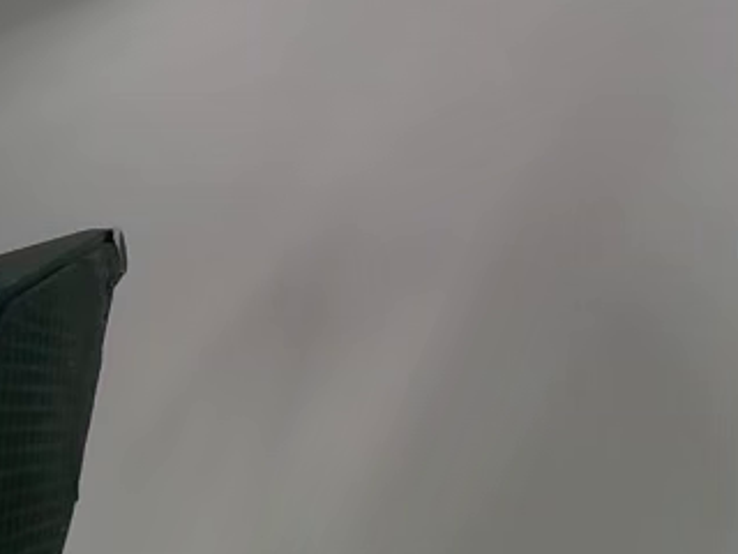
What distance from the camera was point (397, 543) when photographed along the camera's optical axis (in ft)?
0.56

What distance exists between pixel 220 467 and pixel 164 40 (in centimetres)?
16.5

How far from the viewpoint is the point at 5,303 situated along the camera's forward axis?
74 millimetres

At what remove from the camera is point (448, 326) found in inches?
8.07

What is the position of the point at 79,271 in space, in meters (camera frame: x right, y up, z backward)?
(-0.028, 0.001, -0.090)

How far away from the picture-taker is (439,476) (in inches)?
7.09

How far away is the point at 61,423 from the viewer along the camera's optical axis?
0.09m

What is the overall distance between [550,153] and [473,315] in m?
0.07

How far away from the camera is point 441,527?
17.3 cm

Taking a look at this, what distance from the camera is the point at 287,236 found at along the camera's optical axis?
22.6 centimetres

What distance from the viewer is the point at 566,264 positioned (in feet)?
0.71

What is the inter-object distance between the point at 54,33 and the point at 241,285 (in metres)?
0.14

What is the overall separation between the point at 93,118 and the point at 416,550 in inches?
6.35

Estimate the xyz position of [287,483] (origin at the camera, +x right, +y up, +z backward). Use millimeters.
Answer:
(-16, -39, -180)

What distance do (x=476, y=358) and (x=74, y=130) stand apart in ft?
0.45

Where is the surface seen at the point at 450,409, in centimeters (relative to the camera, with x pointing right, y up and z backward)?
(1.7, -2.7, -19.0)

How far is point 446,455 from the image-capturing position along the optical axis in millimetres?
183
